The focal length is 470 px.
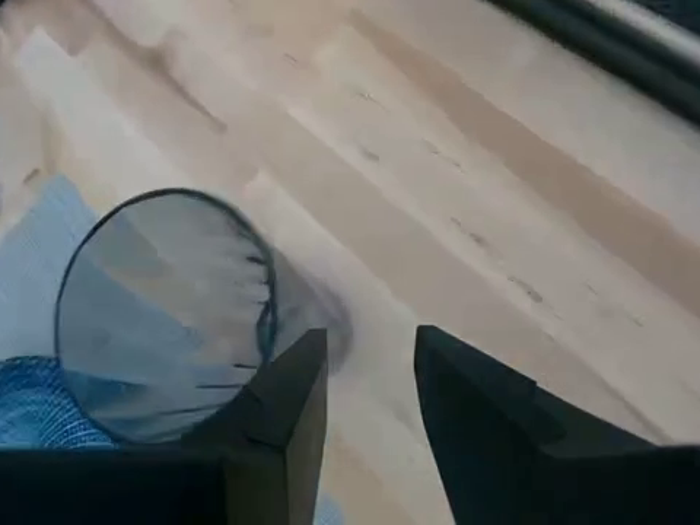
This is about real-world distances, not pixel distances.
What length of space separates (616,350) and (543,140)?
0.420 feet

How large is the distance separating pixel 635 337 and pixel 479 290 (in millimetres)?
84

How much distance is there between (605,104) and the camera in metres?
0.288

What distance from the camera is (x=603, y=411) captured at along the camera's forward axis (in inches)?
10.21

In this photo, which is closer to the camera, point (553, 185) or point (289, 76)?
point (553, 185)

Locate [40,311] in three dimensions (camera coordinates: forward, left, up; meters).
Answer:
(0.362, 0.248, -0.039)

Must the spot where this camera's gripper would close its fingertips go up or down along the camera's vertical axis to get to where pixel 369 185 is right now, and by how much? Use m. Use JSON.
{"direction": "up", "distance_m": 0.070}

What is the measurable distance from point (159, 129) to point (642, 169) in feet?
1.089

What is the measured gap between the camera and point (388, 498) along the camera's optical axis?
10.87 inches

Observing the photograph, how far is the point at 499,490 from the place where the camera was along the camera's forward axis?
0.222 ft

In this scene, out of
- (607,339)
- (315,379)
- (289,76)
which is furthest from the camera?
(289,76)

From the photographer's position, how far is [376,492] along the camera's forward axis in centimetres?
27.8

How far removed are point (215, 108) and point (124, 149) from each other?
8.4 centimetres

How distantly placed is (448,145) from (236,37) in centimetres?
18.9

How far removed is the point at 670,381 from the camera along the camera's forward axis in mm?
254

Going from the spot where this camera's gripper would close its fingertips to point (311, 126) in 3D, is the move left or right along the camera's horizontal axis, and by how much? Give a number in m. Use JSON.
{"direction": "left", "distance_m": 0.032}

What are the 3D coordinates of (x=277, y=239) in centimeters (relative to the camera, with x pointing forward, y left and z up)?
(32.3, 5.0, 1.5)

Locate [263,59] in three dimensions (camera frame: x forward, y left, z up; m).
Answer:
(0.354, 0.066, 0.153)

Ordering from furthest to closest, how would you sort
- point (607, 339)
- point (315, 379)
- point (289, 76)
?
point (289, 76), point (607, 339), point (315, 379)

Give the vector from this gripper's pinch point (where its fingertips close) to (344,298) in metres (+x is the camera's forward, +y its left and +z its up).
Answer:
(0.195, 0.008, -0.004)

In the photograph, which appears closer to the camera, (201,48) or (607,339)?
(607,339)

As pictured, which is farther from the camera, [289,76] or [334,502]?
[289,76]

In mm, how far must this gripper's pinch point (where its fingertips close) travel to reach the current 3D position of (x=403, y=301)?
188

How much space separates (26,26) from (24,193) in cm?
16.8

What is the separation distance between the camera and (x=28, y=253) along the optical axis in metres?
0.377

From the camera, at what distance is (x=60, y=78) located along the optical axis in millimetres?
403

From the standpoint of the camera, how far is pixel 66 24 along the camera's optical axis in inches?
16.32
